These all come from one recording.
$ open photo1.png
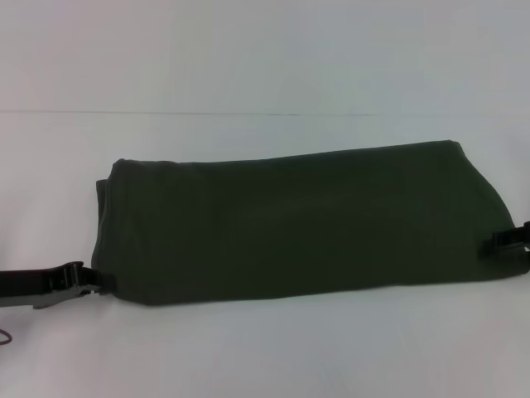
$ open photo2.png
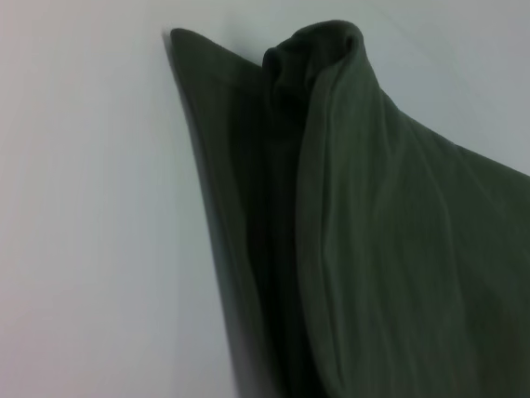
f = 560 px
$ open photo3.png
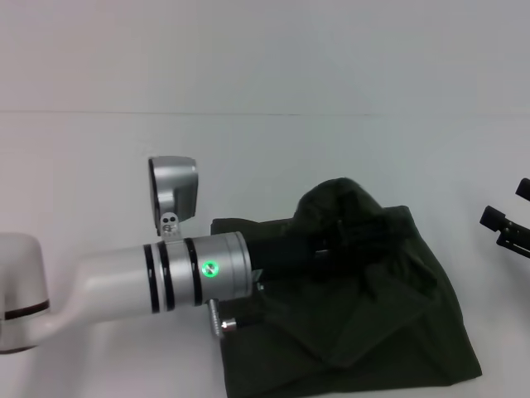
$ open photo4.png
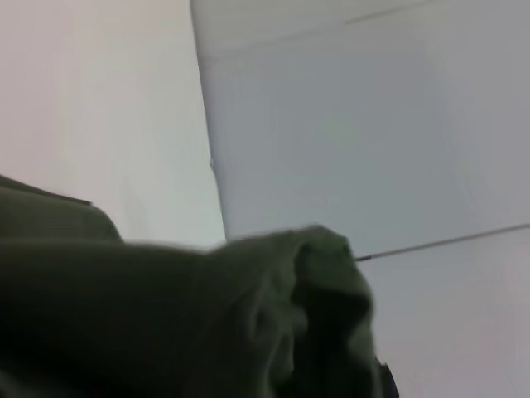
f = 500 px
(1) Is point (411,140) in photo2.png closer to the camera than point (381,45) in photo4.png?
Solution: yes
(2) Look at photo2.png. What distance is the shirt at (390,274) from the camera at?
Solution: 287 mm
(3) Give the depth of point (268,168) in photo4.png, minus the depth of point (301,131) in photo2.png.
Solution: 478 mm
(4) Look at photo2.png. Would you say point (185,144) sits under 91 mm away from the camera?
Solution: no
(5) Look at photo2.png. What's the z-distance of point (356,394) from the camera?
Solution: 227 mm
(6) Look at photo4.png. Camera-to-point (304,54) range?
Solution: 760 mm
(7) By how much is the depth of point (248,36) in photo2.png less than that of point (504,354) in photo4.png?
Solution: 333 mm
